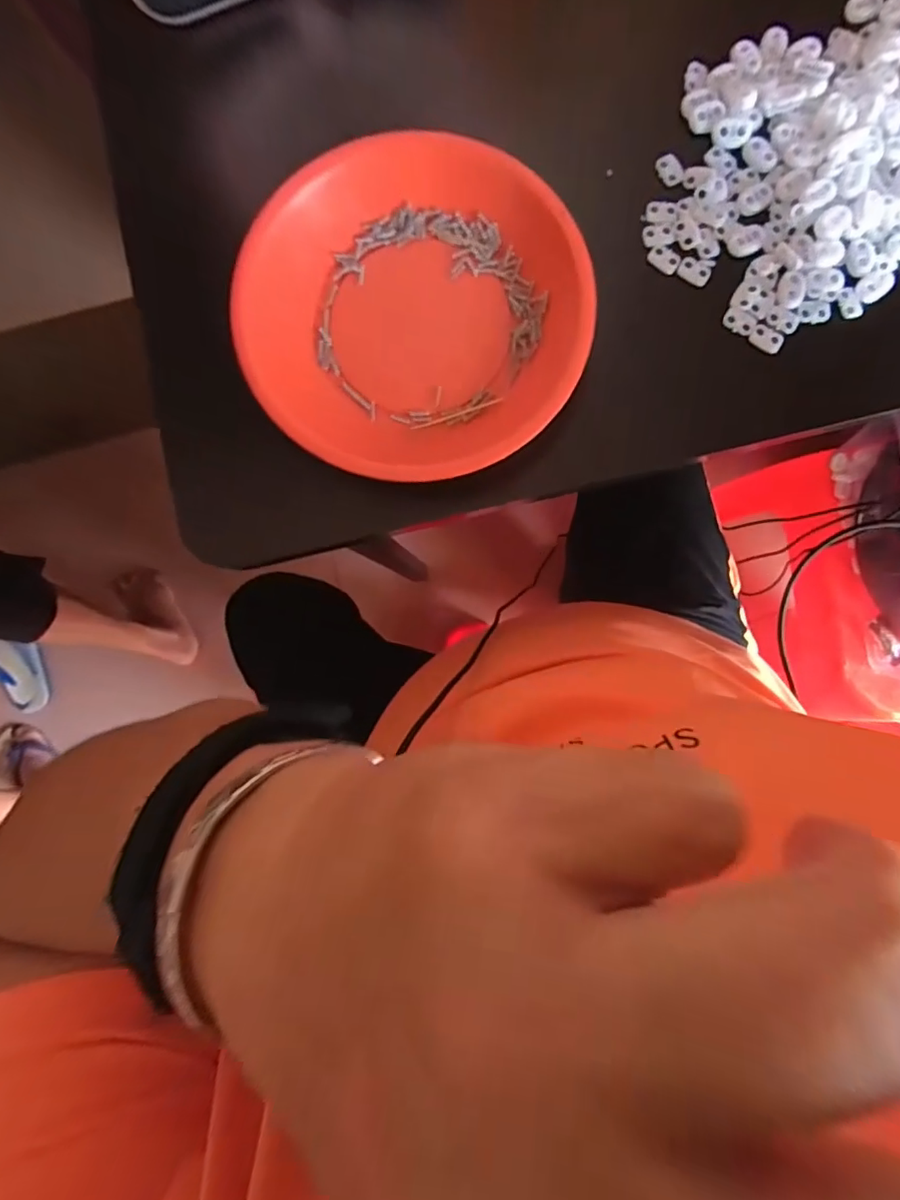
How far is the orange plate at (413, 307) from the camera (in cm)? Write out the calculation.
Opposite edges: (229, 307), (596, 307)
Actual size ≈ 21.1 cm
Size in the image = 596 - 229 = 367 px
Focal length ≈ 530 px
Distance = focal length * actual size / size in the image = 530 * 21.1 / 367 = 30.5 cm
